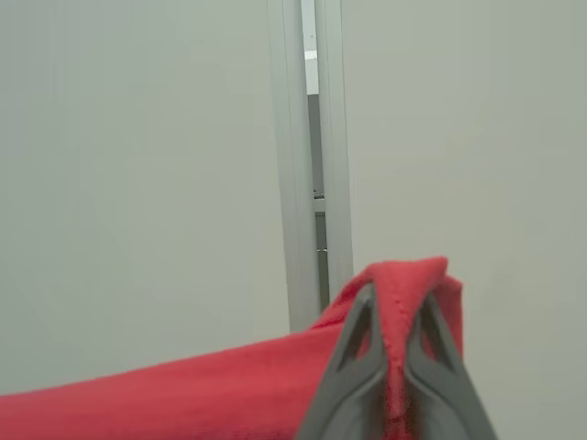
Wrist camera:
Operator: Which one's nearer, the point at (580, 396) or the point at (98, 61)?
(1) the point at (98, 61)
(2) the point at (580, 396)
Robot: 2
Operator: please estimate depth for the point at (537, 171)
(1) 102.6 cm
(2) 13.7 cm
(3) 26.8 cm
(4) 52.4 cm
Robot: 4
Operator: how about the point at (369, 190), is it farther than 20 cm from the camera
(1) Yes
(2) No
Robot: 1
